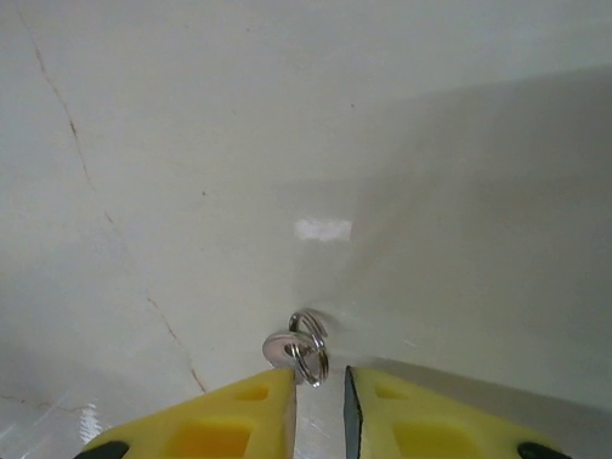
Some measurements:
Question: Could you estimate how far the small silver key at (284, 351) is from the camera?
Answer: 0.11 meters.

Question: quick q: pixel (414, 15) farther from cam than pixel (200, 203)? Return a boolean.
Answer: False

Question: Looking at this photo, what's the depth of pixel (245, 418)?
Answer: 0.07 meters.

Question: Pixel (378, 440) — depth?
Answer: 0.06 meters.

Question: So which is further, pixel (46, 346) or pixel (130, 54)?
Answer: Pixel (46, 346).

